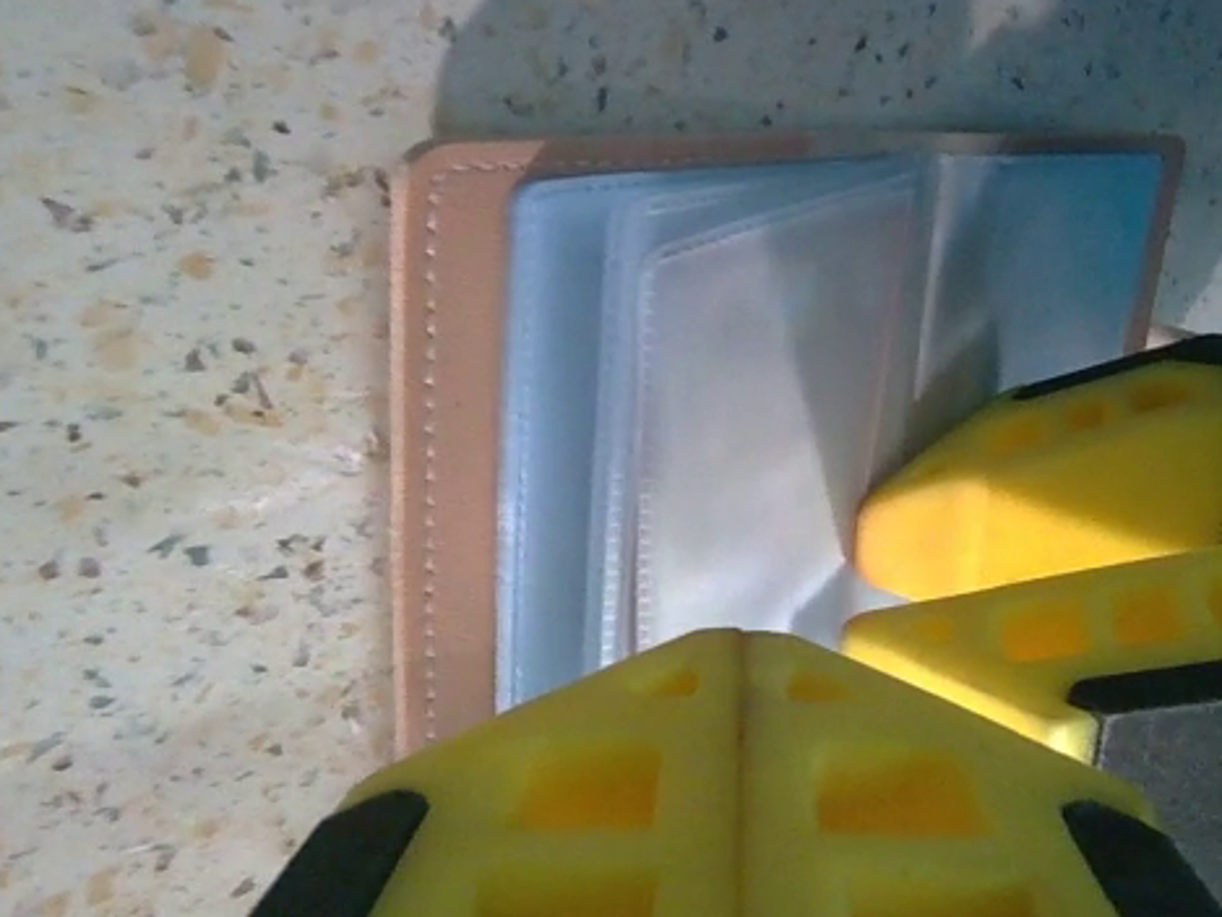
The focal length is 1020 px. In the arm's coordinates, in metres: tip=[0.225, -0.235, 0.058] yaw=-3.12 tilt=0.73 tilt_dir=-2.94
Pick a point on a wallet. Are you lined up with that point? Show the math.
Wallet: at (670, 345)
Going straight down, the gripper lands at: (511, 508)
Offset right in the image ≈ 0.023 m
Offset up in the image ≈ 0.015 m
Image right, in the arm's axes = (cos(yaw), sin(yaw)) = (cos(-3.12), sin(-3.12)) = (-1.000, -0.022)
Image up, in the arm's axes = (-sin(yaw), cos(yaw)) = (0.022, -1.000)
Move = offset right · image right + offset up · image up = 0.023 · (-1.000, -0.022) + 0.015 · (0.022, -1.000) = (-0.023, -0.016) m
Goal = tip + move = (0.225, -0.235) + (-0.023, -0.016) = (0.202, -0.251) m
Distance to move = √((-0.023)² + (-0.016)²) = 0.028 m
Lined up (within 0.02 m)? 0.028 ≥ 0.02, so no
